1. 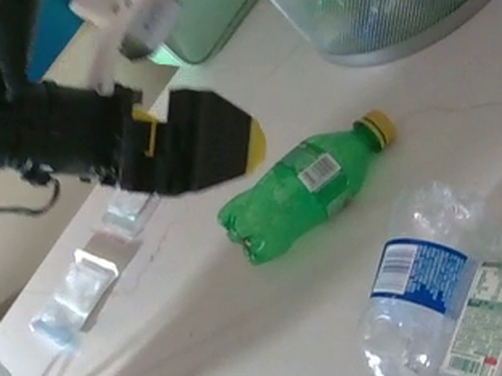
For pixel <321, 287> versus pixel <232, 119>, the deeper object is pixel <321, 287>.
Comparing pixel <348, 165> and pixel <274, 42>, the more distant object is pixel <274, 42>.
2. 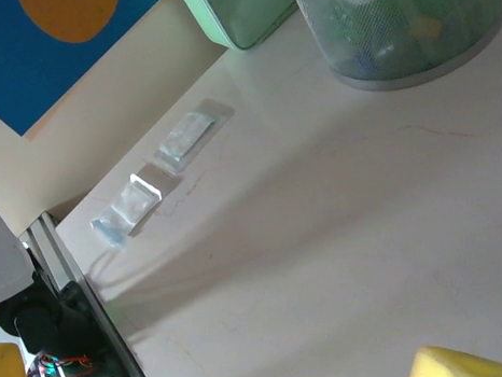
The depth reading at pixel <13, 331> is 41.9cm.
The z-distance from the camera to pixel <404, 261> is 40.7cm.
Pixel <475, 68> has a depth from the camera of 50.9cm.
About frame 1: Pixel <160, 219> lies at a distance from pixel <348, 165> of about 24.9cm.
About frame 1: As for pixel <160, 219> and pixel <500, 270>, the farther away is pixel <160, 219>.
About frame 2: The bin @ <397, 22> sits 48.2cm from the camera.
